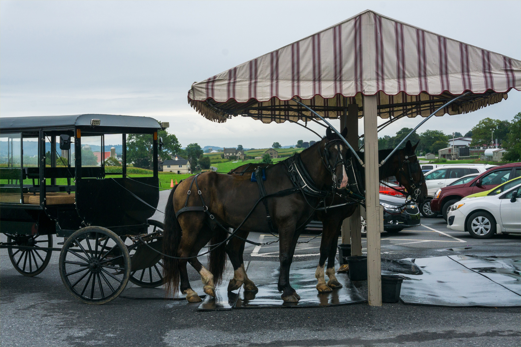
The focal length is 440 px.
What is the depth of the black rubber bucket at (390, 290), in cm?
575.4
